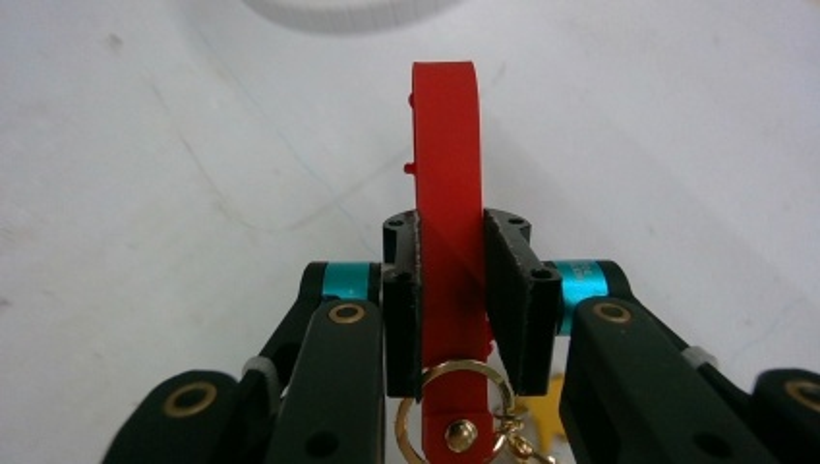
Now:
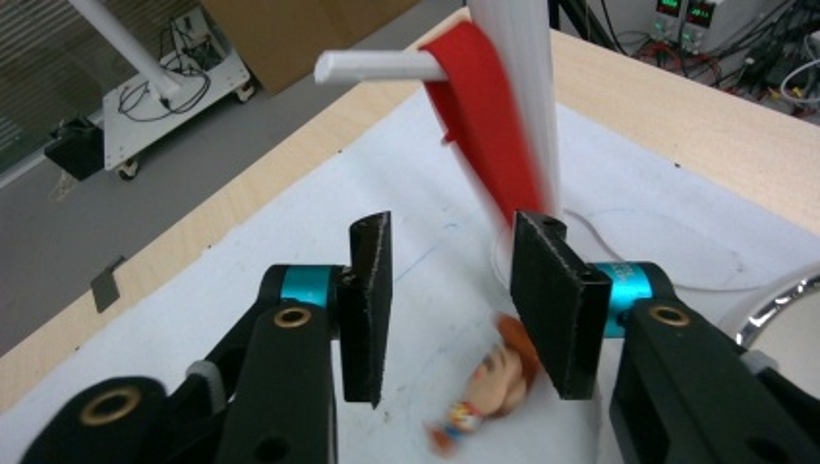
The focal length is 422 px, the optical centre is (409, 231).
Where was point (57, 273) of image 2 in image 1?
out of view
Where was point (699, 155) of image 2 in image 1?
out of view
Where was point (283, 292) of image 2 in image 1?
on the gripper
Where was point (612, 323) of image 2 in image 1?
on the gripper
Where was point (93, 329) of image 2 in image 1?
out of view
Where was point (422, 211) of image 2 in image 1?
out of view
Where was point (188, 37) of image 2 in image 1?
out of view
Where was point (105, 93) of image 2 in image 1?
out of view
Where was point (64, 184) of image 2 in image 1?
out of view
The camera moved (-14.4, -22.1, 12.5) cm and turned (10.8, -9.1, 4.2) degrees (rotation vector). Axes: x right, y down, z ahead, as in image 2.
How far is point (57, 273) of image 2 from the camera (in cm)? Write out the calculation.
Match in image 1: out of view, so can't triangulate
Estimated depth ≈ 143.2 cm
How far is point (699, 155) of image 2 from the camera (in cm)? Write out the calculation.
Match in image 1: out of view, so can't triangulate
Estimated depth ≈ 24.2 cm
